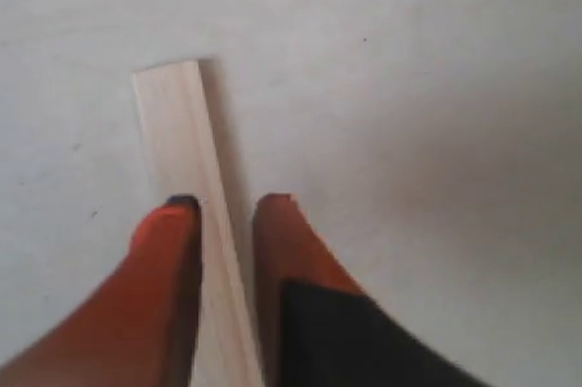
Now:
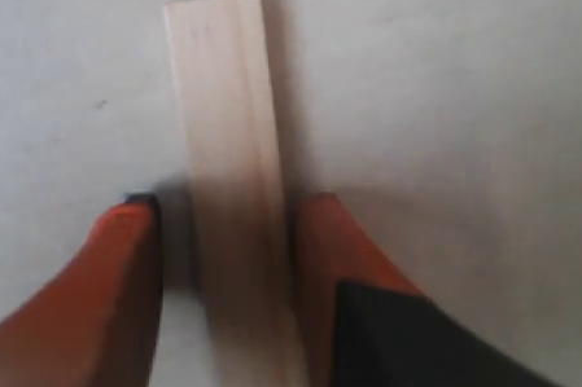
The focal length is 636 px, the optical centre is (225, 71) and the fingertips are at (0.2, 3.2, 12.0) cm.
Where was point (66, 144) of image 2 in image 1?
[52, 176]
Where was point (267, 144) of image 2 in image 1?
[207, 166]
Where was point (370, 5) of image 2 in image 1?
[270, 69]
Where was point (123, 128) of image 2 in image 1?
[95, 163]
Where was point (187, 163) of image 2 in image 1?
[155, 185]
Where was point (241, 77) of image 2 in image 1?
[189, 120]
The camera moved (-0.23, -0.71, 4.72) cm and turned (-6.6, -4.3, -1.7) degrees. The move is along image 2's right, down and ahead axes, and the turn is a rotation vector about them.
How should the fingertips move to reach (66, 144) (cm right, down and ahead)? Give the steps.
In image 1: (52, 176)
Lens distortion: small
With the camera's turn undone = (52, 176) rotated by (6.6, 4.3, 1.7) degrees = (102, 96)
Shift in y = 96 - 144 = -48 px
Pixels from centre = 96 - 71 = 25 px
Depth = (focal length * move down - pixels from centre * move ahead) / shift = (636 * (-0.71) - 25 * 4.72) / (-48) = (-451.56 - 118) / (-48) = -569.56 / (-48) = 11.9 cm
Right of the camera = (x - centre x) * depth / focal length = (66 - 225) * 11.9 / 636 = -3.0 cm
Down from the camera = (y - centre y) * depth / focal length = (144 - 71) * 11.9 / 636 = 1.4 cm
Offset = (right, down, depth) - fingertips = (-3.0, 1.4, 11.9) - (0.2, 3.2, 12.0) = (-3.2, -1.8, -0.1) cm
Between the fingers? maybe
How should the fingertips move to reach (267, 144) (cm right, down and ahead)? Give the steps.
In image 1: (207, 166)
Lens distortion: small
With the camera's turn undone = (207, 166) rotated by (6.6, 4.3, 1.7) degrees = (253, 92)
Shift in y = 92 - 144 = -52 px
Pixels from centre = 92 - 71 = 21 px
Depth = (focal length * move down - pixels from centre * move ahead) / shift = (636 * (-0.71) - 21 * 4.72) / (-52) = (-451.56 - 99.12) / (-52) = -550.68 / (-52) = 10.6 cm
Right of the camera = (x - centre x) * depth / focal length = (267 - 225) * 10.6 / 636 = 0.7 cm
Down from the camera = (y - centre y) * depth / focal length = (144 - 71) * 10.6 / 636 = 1.2 cm
Offset = (right, down, depth) - fingertips = (0.7, 1.2, 10.6) - (0.2, 3.2, 12.0) = (0.5, -2.0, -1.4) cm
Between the fingers? no
